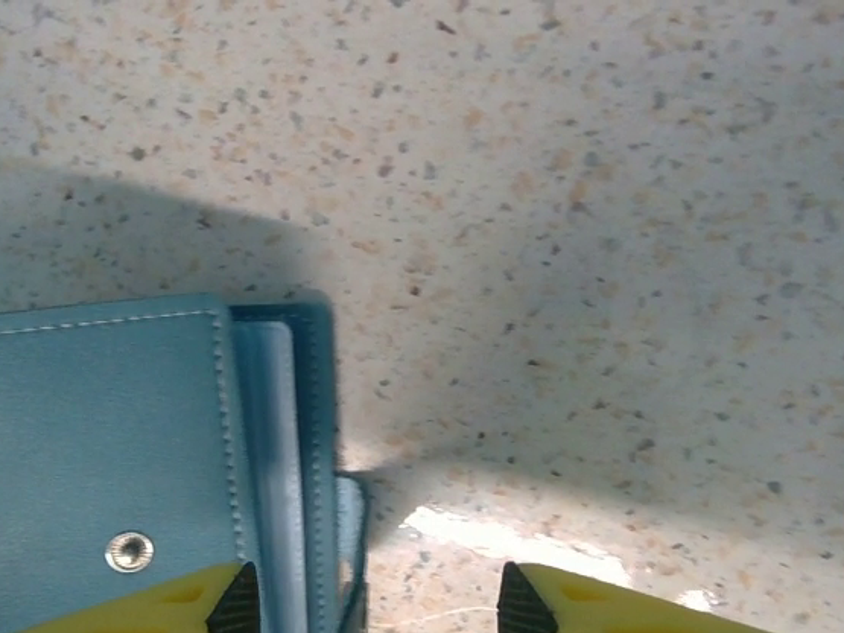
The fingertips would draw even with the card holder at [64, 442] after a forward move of 3.1 centimeters.
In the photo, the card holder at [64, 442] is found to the left of the gripper.
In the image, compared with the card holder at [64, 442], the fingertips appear lower.
